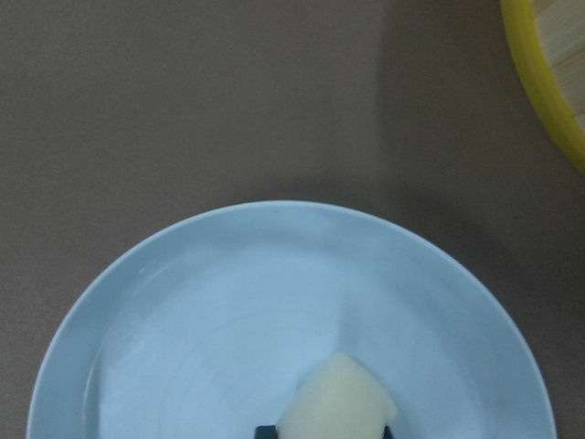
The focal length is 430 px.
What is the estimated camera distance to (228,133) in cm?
16.5

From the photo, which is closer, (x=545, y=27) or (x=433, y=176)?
(x=545, y=27)

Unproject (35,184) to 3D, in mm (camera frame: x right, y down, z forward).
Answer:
(-103, -15, 170)

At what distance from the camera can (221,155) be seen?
165 millimetres

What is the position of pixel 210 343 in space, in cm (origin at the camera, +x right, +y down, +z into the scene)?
(-3.2, 4.7, 16.5)

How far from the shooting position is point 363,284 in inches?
6.27

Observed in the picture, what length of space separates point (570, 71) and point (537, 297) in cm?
8.1

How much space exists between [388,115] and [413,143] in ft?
0.046

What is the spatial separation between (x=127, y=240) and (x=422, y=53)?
13.5cm

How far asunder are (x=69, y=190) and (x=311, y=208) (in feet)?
0.326

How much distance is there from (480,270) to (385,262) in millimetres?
39

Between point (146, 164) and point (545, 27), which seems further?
point (146, 164)

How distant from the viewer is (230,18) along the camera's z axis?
16.3 cm

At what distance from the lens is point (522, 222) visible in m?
0.160

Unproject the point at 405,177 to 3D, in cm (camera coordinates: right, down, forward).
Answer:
(4.3, -1.7, 16.1)

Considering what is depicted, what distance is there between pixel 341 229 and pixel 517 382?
0.260ft

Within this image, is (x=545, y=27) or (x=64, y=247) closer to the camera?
(x=545, y=27)

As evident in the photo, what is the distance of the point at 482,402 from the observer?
0.506 feet

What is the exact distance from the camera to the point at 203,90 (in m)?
0.165

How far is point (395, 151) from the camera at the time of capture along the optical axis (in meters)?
0.161

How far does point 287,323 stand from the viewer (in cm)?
16.3
